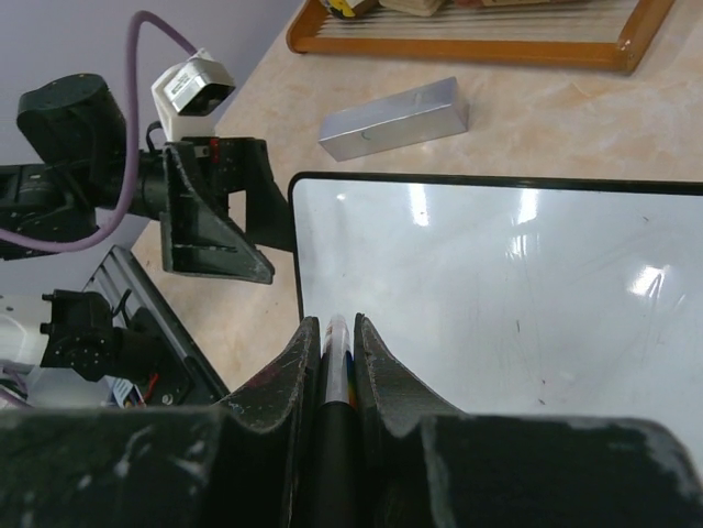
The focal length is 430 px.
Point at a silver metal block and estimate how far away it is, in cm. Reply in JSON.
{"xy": [428, 112], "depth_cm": 43.3}
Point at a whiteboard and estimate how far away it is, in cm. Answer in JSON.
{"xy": [533, 297], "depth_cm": 23.9}
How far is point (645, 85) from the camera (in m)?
0.36
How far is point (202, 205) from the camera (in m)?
0.32
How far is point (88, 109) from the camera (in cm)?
32.6
